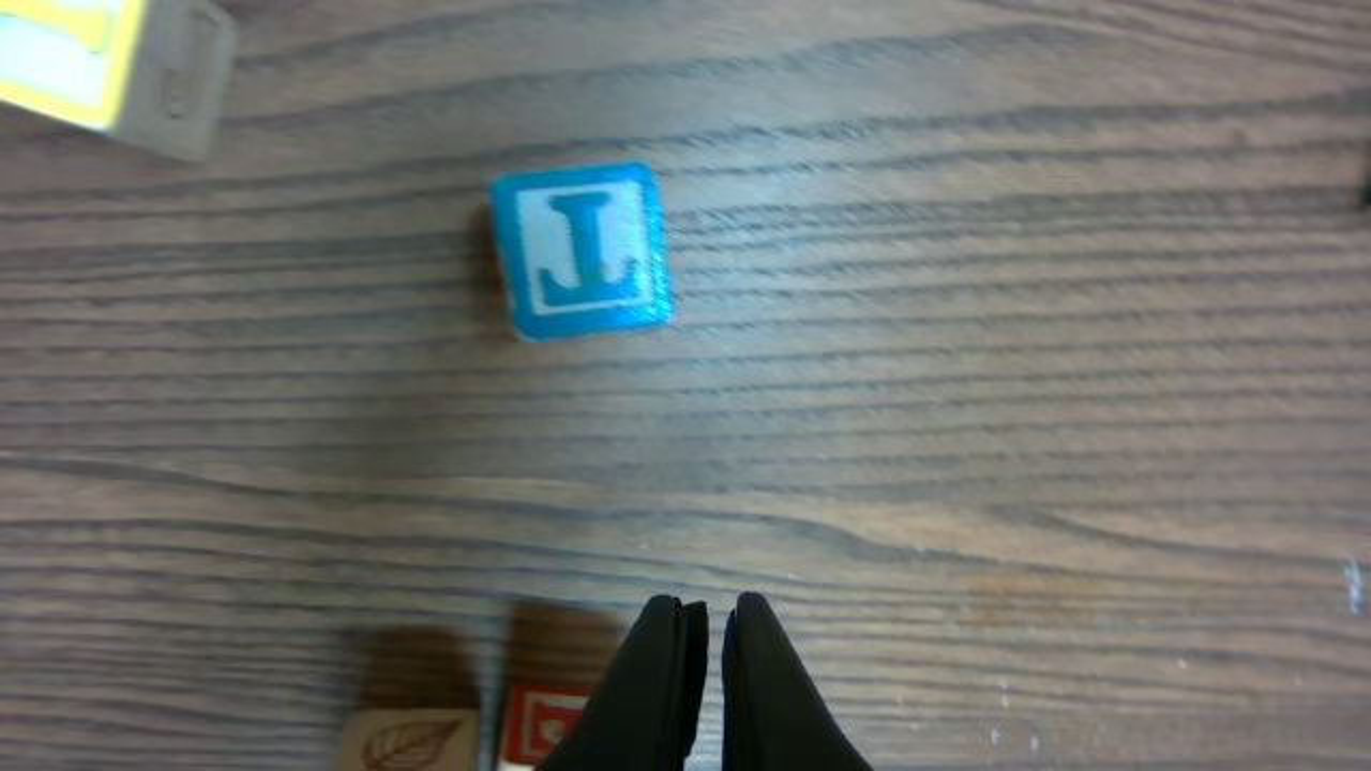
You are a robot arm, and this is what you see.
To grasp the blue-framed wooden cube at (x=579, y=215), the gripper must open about 2.9 centimetres.
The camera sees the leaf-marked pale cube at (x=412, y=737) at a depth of 15.2 centimetres.
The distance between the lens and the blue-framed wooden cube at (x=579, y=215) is 12.5 centimetres.
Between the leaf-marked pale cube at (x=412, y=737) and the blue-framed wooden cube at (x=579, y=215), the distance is 11.9 centimetres.
